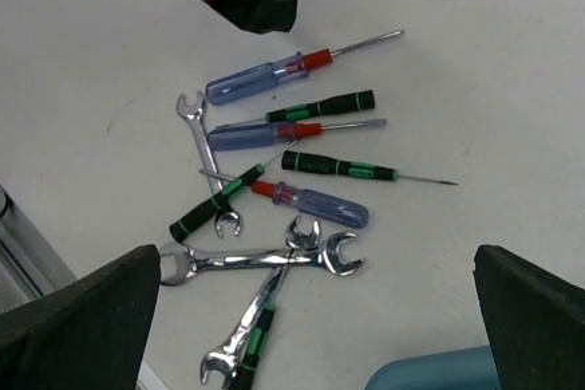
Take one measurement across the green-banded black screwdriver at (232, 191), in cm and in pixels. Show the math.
Real span ≈ 10.0 cm
Edges: (172, 236), (266, 167)
Span in the image = √((266 − 172)² + (236 − 167)²) = 117 px
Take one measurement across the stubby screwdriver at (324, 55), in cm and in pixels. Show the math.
Real span ≈ 18.7 cm
Edges: (206, 97), (401, 29)
Span in the image = √((401 − 206)² + (97 − 29)²) = 207 px
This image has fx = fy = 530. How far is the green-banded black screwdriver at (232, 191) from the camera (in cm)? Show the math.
Depth = focal length × real span / span in the image = 530 × 10.0 / 117 = 45.3 cm
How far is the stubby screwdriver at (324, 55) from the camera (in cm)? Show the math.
Depth = focal length × real span / span in the image = 530 × 18.7 / 207 = 47.9 cm
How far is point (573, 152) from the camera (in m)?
0.417
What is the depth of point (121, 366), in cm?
12.1
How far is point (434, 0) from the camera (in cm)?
47.9
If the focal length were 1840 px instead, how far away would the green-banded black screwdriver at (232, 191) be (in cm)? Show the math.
Depth = focal length × real span / span in the image = 1840 × 10.0 / 117 = 157.3 cm
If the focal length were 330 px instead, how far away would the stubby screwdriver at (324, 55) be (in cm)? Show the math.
Depth = focal length × real span / span in the image = 330 × 18.7 / 207 = 29.8 cm
